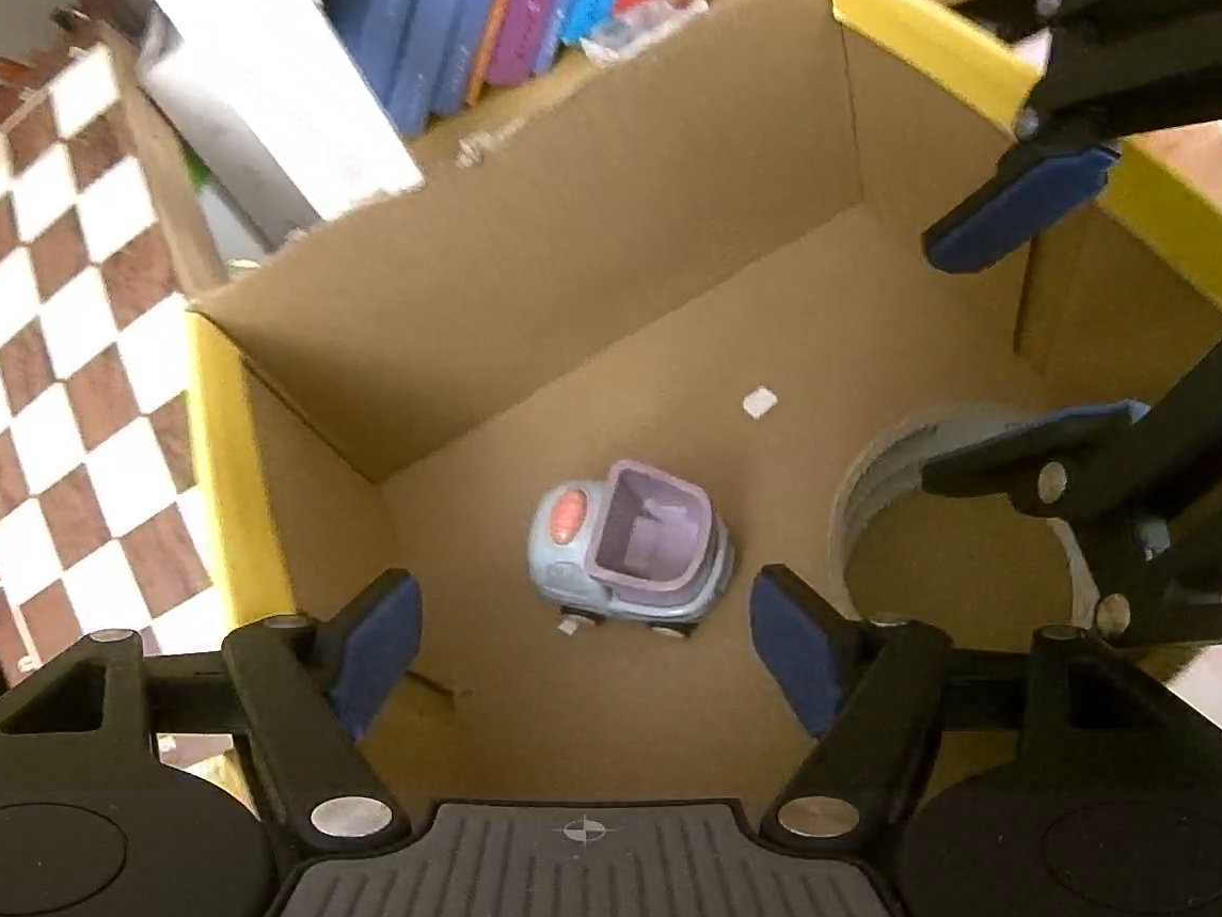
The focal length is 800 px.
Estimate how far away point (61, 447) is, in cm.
23.6
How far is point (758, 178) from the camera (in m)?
0.28
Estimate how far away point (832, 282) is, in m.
0.29
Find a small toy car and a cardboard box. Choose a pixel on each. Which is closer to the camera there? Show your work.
Small toy car: pixel (641, 548), depth ~ 22.6 cm
Cardboard box: pixel (707, 224), depth ~ 28.3 cm
Compare the depths: 22.6 < 28.3
Closer to the camera: small toy car
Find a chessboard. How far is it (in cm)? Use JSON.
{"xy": [54, 268], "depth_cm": 24.5}
